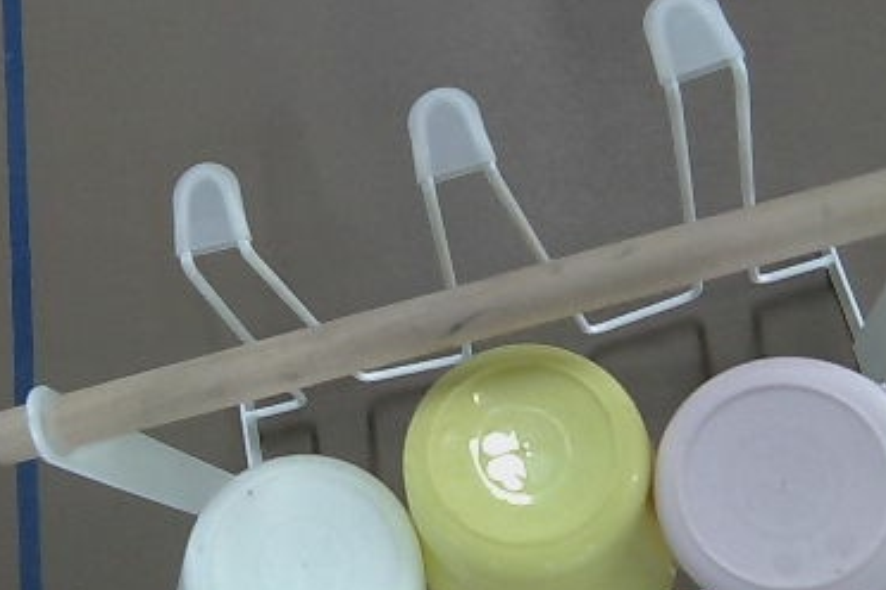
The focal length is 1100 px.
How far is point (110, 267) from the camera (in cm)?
48.0
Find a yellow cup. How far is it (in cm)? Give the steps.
Location: (529, 460)
Edge pixels: (419, 530), (648, 486)
Apparent size = √((648 − 419)² + (530 − 486)²) = 233 px
Physical size ≈ 5.2 cm
Distance = focal length × physical size ÷ apparent size = 1100 × 5.2 ÷ 233 = 24.5 cm
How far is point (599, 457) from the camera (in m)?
0.246
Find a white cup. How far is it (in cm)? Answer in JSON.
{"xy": [815, 500], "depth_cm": 23.0}
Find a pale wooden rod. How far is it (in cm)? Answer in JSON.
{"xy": [880, 203], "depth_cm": 23.2}
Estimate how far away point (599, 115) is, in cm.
44.2
